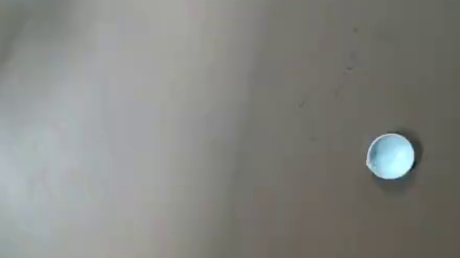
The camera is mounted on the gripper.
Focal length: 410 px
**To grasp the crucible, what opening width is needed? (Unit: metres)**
0.066 m

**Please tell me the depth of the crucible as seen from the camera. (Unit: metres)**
0.594 m

